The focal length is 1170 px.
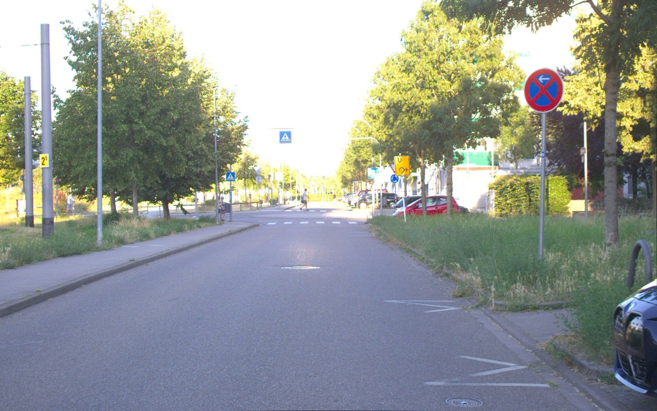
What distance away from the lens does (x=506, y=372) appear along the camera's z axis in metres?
9.91

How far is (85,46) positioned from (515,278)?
104 feet

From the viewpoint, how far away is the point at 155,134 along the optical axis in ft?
140

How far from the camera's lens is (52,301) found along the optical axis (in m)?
16.6

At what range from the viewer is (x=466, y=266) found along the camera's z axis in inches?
740

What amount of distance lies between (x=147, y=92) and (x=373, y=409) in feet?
116

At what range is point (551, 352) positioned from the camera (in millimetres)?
10835

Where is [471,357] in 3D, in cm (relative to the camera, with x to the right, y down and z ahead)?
(133, 143, 1079)

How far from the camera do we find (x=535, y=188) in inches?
2263

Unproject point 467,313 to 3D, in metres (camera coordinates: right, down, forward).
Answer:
(1.77, 1.39, 14.64)

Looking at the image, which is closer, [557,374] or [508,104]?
[557,374]

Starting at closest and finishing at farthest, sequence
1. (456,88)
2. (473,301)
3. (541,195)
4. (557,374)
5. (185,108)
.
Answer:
(557,374) → (473,301) → (456,88) → (185,108) → (541,195)

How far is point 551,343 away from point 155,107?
108 ft

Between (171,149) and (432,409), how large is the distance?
36496mm

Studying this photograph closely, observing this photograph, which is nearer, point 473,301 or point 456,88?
point 473,301

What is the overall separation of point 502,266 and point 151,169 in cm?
2973

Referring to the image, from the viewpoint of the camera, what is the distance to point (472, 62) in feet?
133

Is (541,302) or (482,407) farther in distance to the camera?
(541,302)

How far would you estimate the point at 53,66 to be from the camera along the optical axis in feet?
116

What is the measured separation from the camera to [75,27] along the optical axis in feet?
144

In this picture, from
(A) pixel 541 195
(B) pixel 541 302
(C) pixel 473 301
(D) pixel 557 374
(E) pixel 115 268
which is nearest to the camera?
(D) pixel 557 374

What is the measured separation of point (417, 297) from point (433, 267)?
6.79 metres

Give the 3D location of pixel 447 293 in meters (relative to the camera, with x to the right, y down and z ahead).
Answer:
(1.79, 1.35, 17.28)
